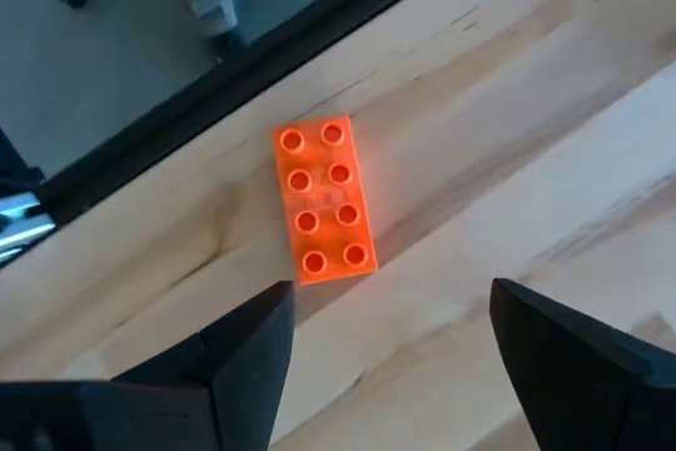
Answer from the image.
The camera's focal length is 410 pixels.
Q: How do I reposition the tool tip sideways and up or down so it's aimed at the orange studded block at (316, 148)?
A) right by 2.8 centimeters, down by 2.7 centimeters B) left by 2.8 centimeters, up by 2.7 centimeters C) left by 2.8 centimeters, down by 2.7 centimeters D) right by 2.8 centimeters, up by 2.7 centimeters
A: B
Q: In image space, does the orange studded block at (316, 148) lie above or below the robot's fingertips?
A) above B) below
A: A
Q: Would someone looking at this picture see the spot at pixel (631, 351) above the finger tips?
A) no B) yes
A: A
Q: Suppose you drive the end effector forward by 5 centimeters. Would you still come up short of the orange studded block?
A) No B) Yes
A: B
